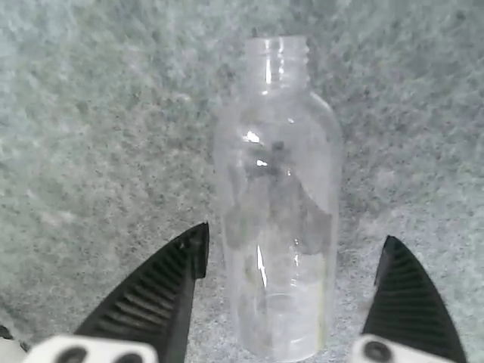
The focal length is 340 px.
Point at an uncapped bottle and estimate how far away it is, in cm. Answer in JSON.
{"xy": [276, 189], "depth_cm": 12.7}
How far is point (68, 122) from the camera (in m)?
0.13
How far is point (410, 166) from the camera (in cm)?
13.8
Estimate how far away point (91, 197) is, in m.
0.15
